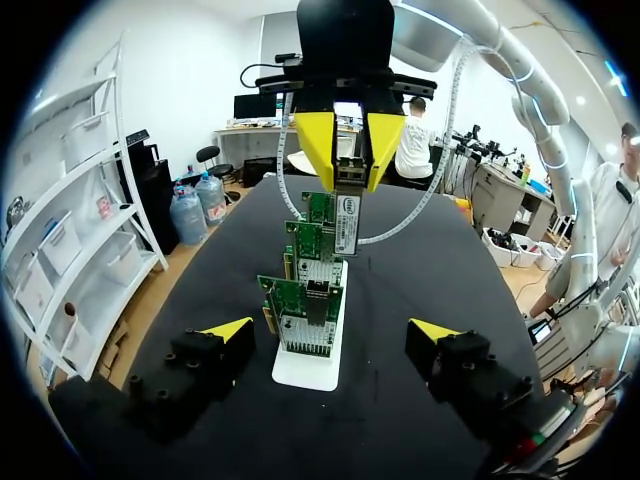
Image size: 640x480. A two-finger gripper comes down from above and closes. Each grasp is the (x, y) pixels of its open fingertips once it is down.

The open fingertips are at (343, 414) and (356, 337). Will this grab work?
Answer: No

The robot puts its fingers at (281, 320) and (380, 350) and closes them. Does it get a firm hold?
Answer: No

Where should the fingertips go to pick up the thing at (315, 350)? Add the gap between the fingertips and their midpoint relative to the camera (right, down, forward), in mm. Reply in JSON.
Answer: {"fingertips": [[253, 302], [346, 316]], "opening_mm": 77, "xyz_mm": [-25, 52, 160]}

